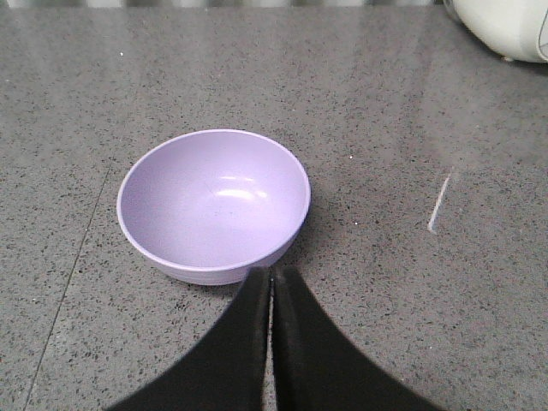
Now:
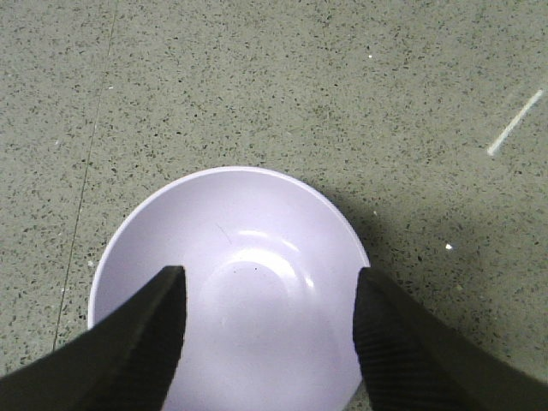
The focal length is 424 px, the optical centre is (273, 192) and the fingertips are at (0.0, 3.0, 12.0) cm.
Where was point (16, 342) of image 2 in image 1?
[45, 261]
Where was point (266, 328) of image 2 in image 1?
[231, 229]
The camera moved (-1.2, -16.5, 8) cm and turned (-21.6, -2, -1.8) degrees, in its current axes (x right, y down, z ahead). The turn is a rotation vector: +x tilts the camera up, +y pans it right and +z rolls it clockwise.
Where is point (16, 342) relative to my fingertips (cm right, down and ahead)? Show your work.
In image 1: (45, 261)
Lens distortion: small
With the camera's turn undone = (45, 261) rotated by (21.6, 2, 1.8) degrees = (61, 92)
Parallax in y = 92 − 342 = -250 px
Pixels from centre = 92 − 192 = -100 px
Depth = (focal length × move down − pixels from centre × move ahead) ÷ parallax = (424 × (-16.5) − (-100) × 8) ÷ (-250) = (-6996 − (-800)) ÷ (-250) = -6196 ÷ (-250) = 24.8 cm
Right of the camera ≈ -14.8 cm
Down from the camera ≈ 8.7 cm
Offset = (right, down, depth) − fingertips = (-14.8, 8.7, 24.8) − (0.0, 3.0, 12.0) = (-14.8, 5.7, 12.8) cm
Between the fingers? no
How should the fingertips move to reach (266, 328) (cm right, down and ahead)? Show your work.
In image 1: (231, 229)
Lens distortion: small
With the camera's turn undone = (231, 229) rotated by (21.6, 2, 1.8) degrees = (246, 64)
Parallax in y = 64 − 328 = -264 px
Pixels from centre = 64 − 192 = -128 px
Depth = (focal length × move down − pixels from centre × move ahead) ÷ parallax = (424 × (-16.5) − (-128) × 8) ÷ (-264) = (-6996 − (-1024)) ÷ (-264) = -5972 ÷ (-264) = 22.6 cm
Right of the camera = (x − centre x) × depth ÷ focal length = (266 − 273) × 22.6 ÷ 424 = -0.4 cm
Down from the camera = (y − centre y) × depth ÷ focal length = (328 − 192) × 22.6 ÷ 424 = 7.2 cm
Offset = (right, down, depth) − fingertips = (-0.4, 7.2, 22.6) − (0.0, 3.0, 12.0) = (-0.4, 4.2, 10.6) cm
Between the fingers? no
